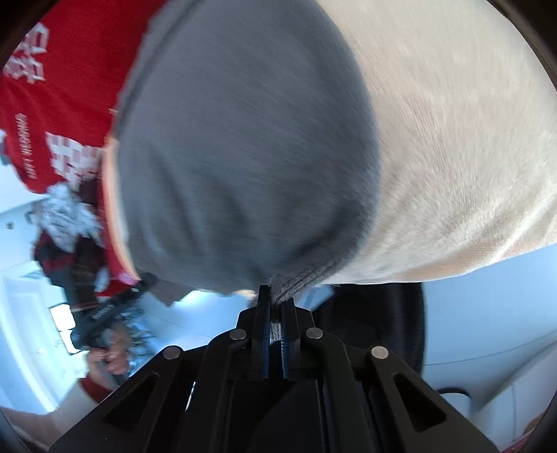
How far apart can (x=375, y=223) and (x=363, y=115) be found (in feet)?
0.172

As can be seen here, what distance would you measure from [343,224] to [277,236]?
4.3 centimetres

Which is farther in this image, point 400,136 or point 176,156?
point 176,156

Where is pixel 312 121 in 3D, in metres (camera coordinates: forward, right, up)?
(0.086, 0.017, 0.053)

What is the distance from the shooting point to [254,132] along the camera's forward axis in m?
0.101

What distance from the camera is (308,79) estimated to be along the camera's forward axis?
0.250 feet

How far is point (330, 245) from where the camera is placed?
113 mm

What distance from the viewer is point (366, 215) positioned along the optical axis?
0.320ft

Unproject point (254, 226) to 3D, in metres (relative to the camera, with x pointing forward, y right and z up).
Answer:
(0.136, -0.013, 0.008)

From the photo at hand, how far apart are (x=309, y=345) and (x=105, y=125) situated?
786 mm

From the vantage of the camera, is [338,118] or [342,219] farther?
[342,219]

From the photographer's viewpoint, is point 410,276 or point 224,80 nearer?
point 224,80

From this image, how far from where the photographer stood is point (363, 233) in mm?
102

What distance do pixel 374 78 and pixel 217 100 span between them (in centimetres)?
8.3

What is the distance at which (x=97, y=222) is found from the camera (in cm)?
71.8

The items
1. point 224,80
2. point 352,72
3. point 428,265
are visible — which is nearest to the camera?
point 352,72

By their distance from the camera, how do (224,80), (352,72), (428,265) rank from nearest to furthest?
(352,72), (224,80), (428,265)

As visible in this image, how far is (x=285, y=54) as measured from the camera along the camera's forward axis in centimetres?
7.4

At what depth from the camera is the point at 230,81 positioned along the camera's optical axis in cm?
9.1

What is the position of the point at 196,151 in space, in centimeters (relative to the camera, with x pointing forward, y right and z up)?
(12.5, -5.1, 5.7)

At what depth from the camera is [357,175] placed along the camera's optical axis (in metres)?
0.090

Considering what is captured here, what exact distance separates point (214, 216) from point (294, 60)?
112 millimetres

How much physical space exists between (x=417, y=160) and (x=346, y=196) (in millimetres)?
41
